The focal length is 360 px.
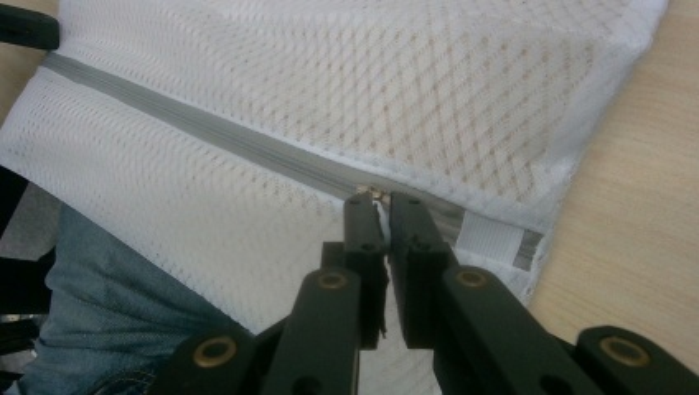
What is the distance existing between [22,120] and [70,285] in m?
0.140

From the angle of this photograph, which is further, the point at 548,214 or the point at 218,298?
the point at 218,298

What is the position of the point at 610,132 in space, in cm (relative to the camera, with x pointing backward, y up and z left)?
(-14.0, 2.6, -10.3)

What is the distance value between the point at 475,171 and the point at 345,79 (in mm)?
81

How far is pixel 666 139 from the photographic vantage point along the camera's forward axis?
13.3 centimetres

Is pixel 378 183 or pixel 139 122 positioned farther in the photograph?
pixel 139 122

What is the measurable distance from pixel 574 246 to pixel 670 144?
0.050 meters

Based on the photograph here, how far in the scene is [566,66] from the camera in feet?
0.463

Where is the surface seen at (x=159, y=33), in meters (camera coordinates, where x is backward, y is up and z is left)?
(-0.247, 0.115, 0.131)

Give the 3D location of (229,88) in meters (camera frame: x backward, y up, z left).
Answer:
(-0.214, 0.066, 0.071)

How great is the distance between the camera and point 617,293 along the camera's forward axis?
13.4cm

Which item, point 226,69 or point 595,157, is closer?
point 595,157

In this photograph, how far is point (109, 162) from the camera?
243 mm

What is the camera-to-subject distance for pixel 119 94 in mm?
257

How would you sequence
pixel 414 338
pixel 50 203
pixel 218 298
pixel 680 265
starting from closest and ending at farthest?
pixel 414 338
pixel 680 265
pixel 218 298
pixel 50 203

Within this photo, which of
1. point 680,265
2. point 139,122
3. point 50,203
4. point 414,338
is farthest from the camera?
point 50,203

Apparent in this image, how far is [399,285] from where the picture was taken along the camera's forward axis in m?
0.086

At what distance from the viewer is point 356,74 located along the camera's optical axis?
178mm

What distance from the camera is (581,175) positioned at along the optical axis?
0.142 m

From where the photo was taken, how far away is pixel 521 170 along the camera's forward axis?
0.140 metres

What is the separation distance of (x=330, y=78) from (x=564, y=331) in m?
0.156

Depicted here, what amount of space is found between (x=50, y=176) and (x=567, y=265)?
1.116ft

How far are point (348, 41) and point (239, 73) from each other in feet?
0.235
